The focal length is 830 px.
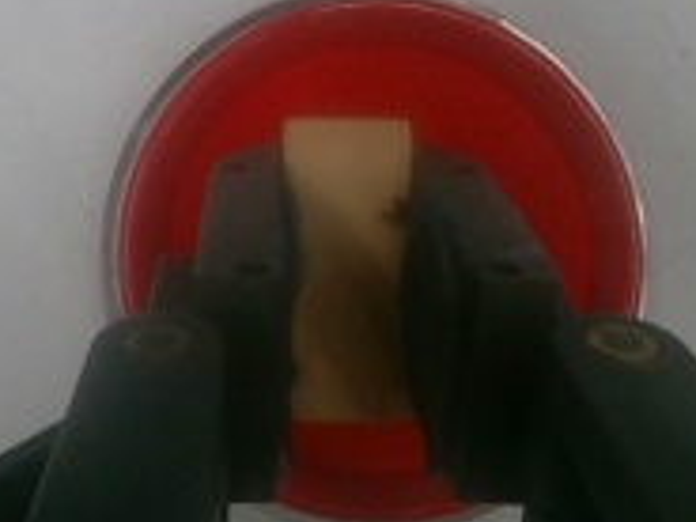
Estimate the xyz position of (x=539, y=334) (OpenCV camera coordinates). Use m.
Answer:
(0.017, 0.007, 0.078)

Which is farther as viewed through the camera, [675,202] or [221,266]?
[675,202]

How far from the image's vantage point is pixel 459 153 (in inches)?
4.86

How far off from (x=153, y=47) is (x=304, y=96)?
0.092ft

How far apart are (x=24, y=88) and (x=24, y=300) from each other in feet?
0.11

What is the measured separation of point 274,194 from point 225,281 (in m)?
0.02

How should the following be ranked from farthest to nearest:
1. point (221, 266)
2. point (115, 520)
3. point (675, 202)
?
1. point (675, 202)
2. point (221, 266)
3. point (115, 520)

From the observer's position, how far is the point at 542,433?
3.04 inches

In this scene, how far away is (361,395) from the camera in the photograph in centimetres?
9.9

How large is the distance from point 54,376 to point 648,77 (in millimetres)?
108

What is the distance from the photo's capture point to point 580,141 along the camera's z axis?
0.12 m

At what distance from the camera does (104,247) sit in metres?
0.13

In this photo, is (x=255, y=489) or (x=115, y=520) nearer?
(x=115, y=520)

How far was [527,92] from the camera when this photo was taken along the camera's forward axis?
123 mm

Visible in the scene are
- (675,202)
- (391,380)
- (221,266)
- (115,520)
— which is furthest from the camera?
(675,202)

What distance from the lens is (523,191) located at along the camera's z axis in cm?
12.5

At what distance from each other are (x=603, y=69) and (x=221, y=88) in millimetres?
65

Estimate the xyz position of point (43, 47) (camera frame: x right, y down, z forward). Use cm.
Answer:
(-4.9, -3.4, 12.6)

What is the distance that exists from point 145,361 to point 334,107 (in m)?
0.06

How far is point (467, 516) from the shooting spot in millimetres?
124

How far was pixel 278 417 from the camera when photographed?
0.262ft

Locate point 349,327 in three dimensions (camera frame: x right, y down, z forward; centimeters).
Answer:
(0.0, 0.8, 9.9)
